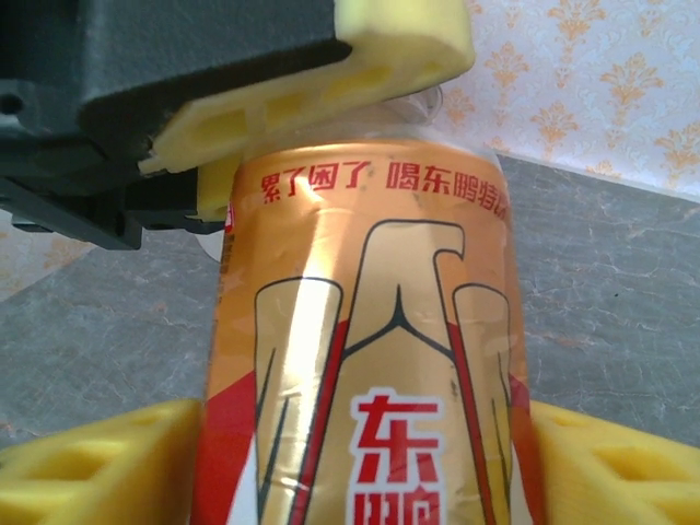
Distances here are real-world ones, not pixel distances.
What's the as-the-crow-flies distance from the point at (163, 197) to the point at (596, 401)? Tell me briefly.
About 12.4 inches, straight-line.
Let me know the depth of the point at (465, 462). Answer in a sentence.
I'd say 2.3 inches.
Looking at this photo, what's the depth of the point at (163, 197)? Answer in a sentence.
The depth is 3.9 inches.
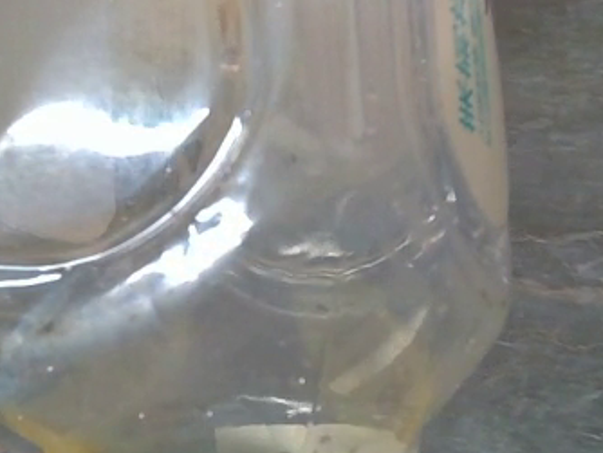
What's the as-the-crow-flies distance from the point at (13, 71) to the point at (315, 62)? Tell me briefly.
About 1.3 inches, straight-line.
Let me know the depth of the point at (553, 89). Answer in a sentence.
I'd say 18.0 inches.
Looking at this photo, what's the depth of the point at (221, 287)? Answer in a sentence.
The depth is 2.8 inches.
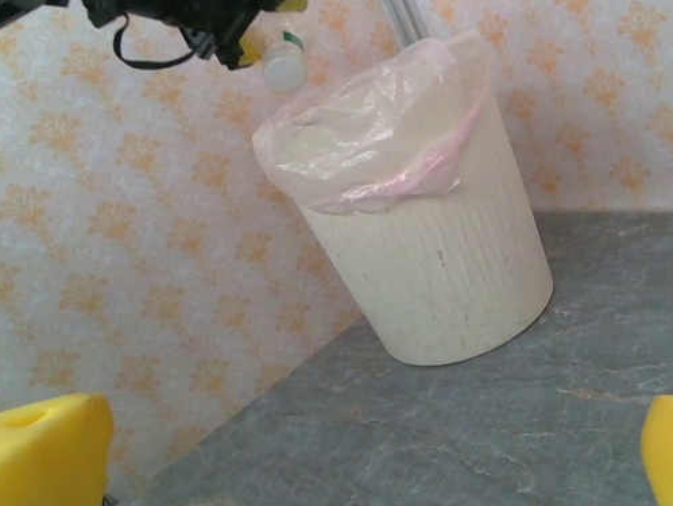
What's the as-the-crow-flies distance from the point at (619, 119) to the point at (10, 154)? Tell me briefly.
About 29.4 inches, straight-line.
Let me know the depth of the point at (451, 410). Answer in a sentence.
I'd say 19.4 inches.
Looking at this photo, what's the depth of the point at (548, 162)? Answer in a sentence.
The depth is 30.9 inches.
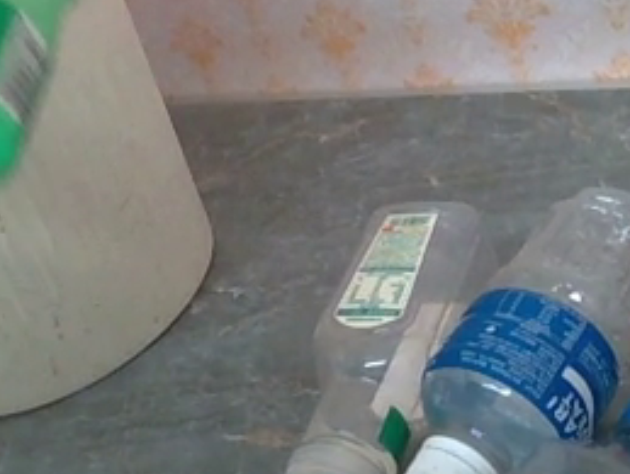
What's the as-the-crow-flies distance from the point at (261, 100) to the point at (395, 30)? Tell me briefly.
About 4.8 inches, straight-line.
Let me know the depth of the point at (302, 147). Answer in a sentence.
I'd say 26.6 inches.
Looking at this photo, what's the depth of the point at (412, 373)? Answer in a sentence.
The depth is 15.5 inches.
